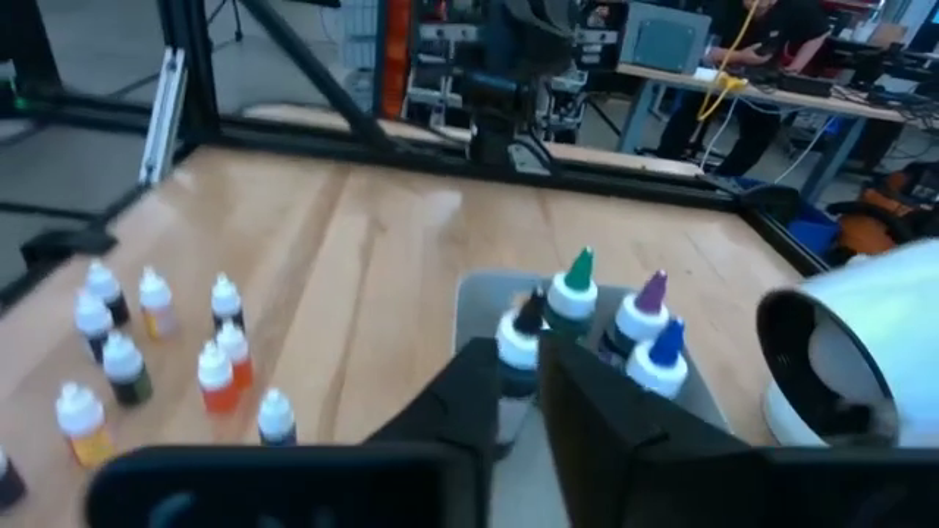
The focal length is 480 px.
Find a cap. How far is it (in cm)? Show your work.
Position in the image: (93, 314)
Endpoints: (93, 295), (93, 333)
Apparent size = 333 - 295 = 38 px
True size ≈ 2.3 cm
Depth = focal length · true size / apparent size = 480 · 2.3 / 38 = 29.1 cm
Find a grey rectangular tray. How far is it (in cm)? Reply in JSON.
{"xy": [525, 493], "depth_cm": 26.9}
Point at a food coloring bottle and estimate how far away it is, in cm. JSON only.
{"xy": [79, 409], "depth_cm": 22.9}
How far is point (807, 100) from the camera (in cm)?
207.7
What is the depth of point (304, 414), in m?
0.291
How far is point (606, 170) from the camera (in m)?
0.668
